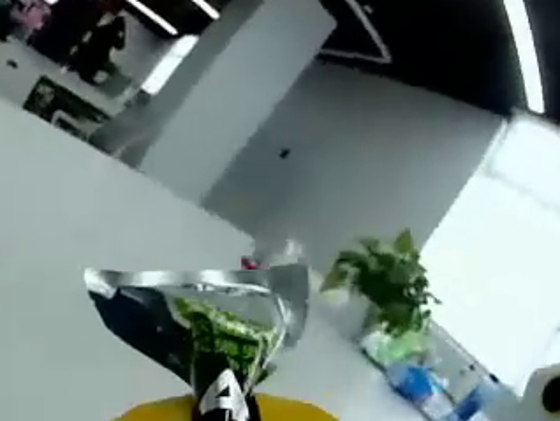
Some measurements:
Question: Let me know the depth of the potted plant at pixel (390, 280). Round it. Don't use digits.
Answer: four feet

Question: Estimate the distance from the camera to the spot at (132, 391). Round it. Don't use digits.
Answer: one foot

Question: depth of the spot at (228, 48) relative to the spot at (407, 296), how much more
Round it. Don't use digits.
Answer: five feet

Question: Estimate the distance from the camera to the spot at (372, 217). Round it. Don't use digits.
Answer: ten feet

Question: Range to the spot at (483, 222)? Round it. Don't use digits.
Answer: eight feet

Question: Could you work out the distance between the potted plant at pixel (390, 280) and the spot at (483, 222)? Round it. Don't use digits.
Answer: six feet

Question: need distance the spot at (372, 217) to the spot at (132, 391)
Round it. Don't use digits.
Answer: nine feet

